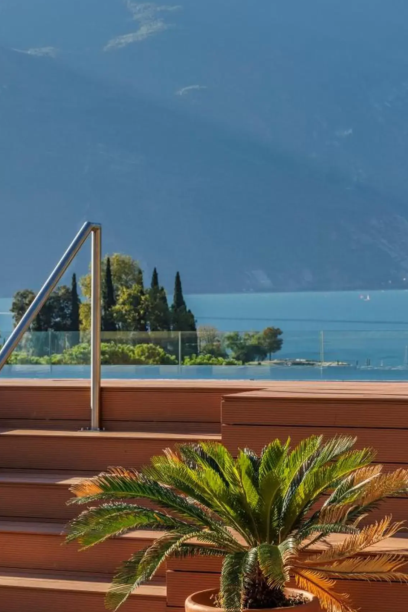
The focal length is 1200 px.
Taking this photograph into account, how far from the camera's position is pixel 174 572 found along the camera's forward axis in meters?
4.25

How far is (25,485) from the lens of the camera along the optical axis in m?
5.05

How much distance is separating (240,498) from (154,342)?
756 cm

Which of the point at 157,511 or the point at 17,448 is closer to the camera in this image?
the point at 157,511

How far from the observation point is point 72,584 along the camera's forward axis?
4524 mm

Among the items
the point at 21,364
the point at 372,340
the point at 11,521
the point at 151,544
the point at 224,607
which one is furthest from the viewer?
the point at 372,340

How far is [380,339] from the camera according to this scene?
11704mm

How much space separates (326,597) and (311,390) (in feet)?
4.87

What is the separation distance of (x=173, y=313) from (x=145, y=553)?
16.8 m

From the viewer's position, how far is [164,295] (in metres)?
22.8

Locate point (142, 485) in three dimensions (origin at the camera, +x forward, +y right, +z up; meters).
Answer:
(4.00, -0.20, -0.59)

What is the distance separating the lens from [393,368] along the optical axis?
32.1 ft

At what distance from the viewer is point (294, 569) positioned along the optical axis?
3895mm

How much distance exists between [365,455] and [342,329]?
8.03 meters

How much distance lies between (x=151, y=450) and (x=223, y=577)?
1468 mm

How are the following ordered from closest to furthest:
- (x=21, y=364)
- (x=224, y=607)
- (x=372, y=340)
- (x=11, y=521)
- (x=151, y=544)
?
1. (x=224, y=607)
2. (x=151, y=544)
3. (x=11, y=521)
4. (x=21, y=364)
5. (x=372, y=340)

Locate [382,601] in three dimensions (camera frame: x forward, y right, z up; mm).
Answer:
(3993, 593, -978)

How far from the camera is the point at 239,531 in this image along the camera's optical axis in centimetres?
401

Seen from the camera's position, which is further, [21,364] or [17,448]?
[21,364]

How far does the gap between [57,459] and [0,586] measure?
2.80ft

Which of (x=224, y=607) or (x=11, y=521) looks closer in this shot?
(x=224, y=607)

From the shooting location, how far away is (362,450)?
13.4 ft

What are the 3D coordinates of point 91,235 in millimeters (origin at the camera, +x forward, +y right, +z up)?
(5556, -523, 329)
